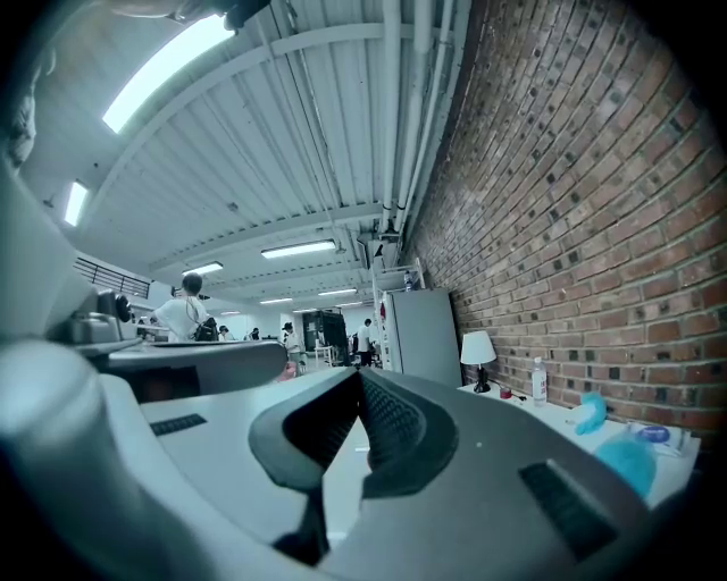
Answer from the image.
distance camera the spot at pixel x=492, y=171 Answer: I'd estimate 66.7cm.
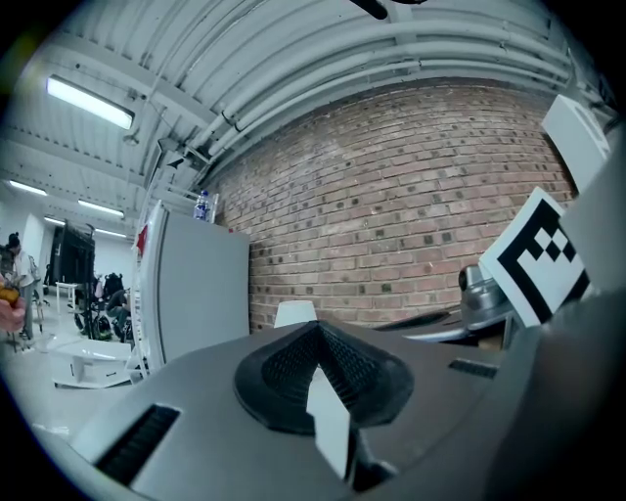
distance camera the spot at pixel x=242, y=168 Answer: I'd estimate 124.9cm.
